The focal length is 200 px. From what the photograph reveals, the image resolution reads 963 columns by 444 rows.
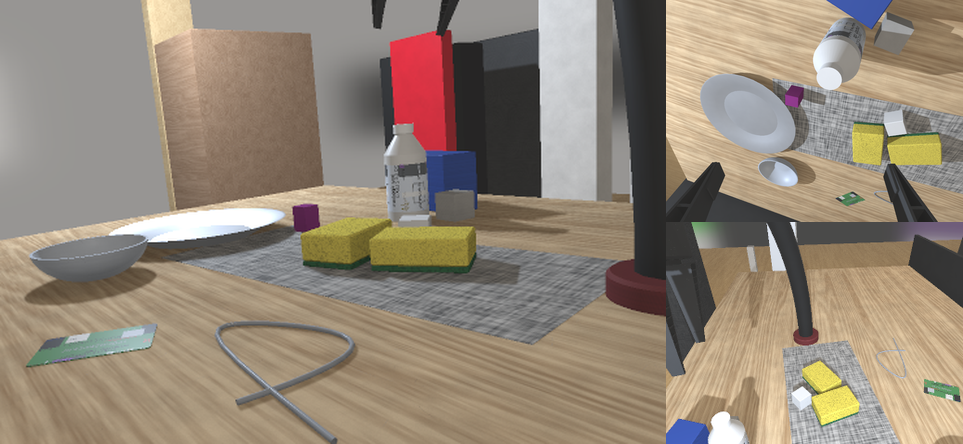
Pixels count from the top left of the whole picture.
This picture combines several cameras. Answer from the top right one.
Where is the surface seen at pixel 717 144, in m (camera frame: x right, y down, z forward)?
(-0.322, 0.112, 0.670)

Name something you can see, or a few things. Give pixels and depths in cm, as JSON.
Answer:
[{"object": "plate", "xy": [747, 113], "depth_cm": 52.4}, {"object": "bottle", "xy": [839, 53], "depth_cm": 24.2}, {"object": "bowl", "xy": [778, 171], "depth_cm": 66.0}, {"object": "block", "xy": [893, 33], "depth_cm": 28.3}, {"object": "cube", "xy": [895, 123], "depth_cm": 38.1}, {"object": "sponge", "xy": [867, 142], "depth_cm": 43.0}]

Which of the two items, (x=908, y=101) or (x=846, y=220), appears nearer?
(x=908, y=101)

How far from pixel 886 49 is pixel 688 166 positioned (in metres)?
0.88

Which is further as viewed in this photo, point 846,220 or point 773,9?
point 846,220

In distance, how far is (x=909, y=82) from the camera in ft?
1.19

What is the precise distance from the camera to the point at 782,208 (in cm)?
84.5

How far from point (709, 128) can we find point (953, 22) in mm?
643

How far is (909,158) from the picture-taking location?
0.43 metres

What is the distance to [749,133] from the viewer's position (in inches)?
22.60

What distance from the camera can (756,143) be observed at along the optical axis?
1.913 ft

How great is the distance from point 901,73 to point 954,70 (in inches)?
3.14

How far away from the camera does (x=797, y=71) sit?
409 mm

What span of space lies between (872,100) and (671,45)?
455 mm

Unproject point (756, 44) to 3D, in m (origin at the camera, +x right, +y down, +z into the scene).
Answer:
(-0.112, -0.130, 0.395)

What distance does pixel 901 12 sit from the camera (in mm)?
298

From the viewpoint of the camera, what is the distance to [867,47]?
0.34 metres

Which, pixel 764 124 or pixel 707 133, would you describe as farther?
pixel 707 133
